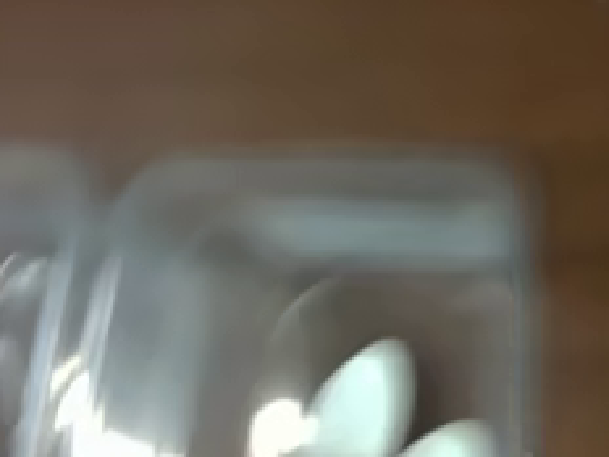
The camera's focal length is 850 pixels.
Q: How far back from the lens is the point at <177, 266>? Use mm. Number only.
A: 390
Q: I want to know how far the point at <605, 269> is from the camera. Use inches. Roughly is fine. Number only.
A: 12
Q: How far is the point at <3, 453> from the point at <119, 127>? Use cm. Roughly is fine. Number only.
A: 15
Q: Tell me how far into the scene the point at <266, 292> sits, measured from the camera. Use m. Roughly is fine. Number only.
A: 0.37
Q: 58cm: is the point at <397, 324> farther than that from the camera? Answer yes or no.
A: no
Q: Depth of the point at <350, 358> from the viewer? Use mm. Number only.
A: 345
